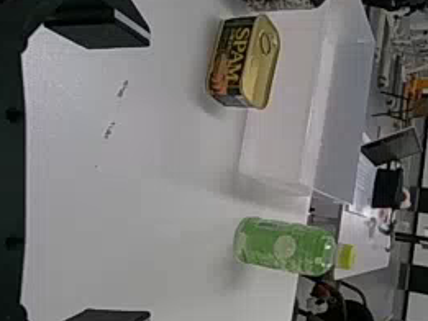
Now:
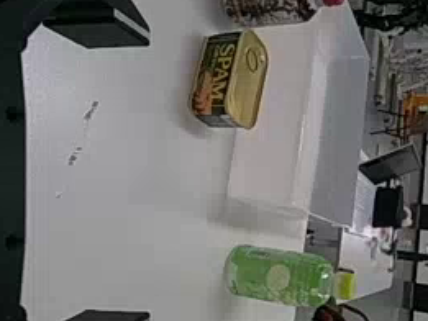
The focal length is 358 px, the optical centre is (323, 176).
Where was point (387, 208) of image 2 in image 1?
[387, 190]
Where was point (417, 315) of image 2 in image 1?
[412, 295]
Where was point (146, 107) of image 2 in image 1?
[169, 86]
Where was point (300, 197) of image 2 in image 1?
[306, 175]
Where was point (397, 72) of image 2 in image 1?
[402, 54]
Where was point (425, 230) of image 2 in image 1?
[423, 213]
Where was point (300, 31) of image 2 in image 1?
[311, 17]
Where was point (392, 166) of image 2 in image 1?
[393, 148]
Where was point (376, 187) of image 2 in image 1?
[376, 169]
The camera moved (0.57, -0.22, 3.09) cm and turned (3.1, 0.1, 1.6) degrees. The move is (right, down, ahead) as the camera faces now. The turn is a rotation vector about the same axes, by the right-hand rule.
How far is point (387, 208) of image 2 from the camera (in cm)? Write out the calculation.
Same point in image 1: (387, 190)
Lens distortion: small
Corrected for the turn = (387, 190) rotated by (-3.1, -0.1, -1.6) degrees = (387, 208)
Parallax in x = 387 − 387 = 0 px, too small to triangulate
Depth ≈ 165.5 cm
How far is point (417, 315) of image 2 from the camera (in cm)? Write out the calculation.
Same point in image 1: (412, 295)
Lens distortion: small
Corrected for the turn = (412, 295) rotated by (-3.1, -0.1, -1.6) degrees = (417, 314)
Parallax in y = 314 − 315 = -1 px, too small to triangulate
Depth ≈ 783.4 cm
